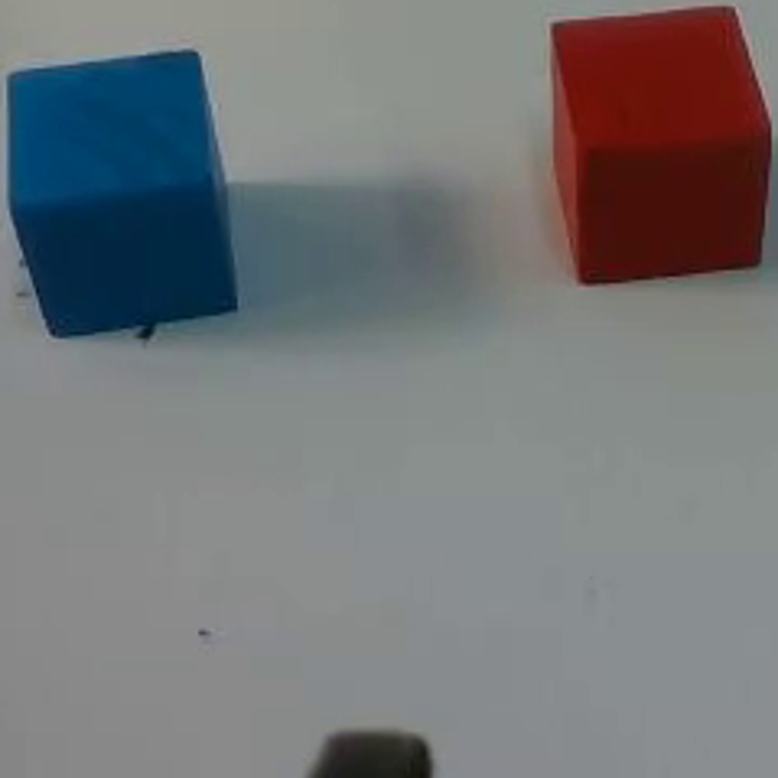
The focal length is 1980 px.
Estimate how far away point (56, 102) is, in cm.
49.9
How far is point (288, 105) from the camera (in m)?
0.570
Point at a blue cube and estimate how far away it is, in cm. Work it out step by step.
Position in the image: (115, 183)
Edges: (101, 64), (134, 326)
Span in pixels = √((134 - 101)² + (326 - 64)²) = 264 px
Physical span ≈ 6.7 cm
Depth = focal length · physical span / span in pixels = 1980 · 6.7 / 264 = 50.2 cm
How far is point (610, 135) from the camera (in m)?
0.484
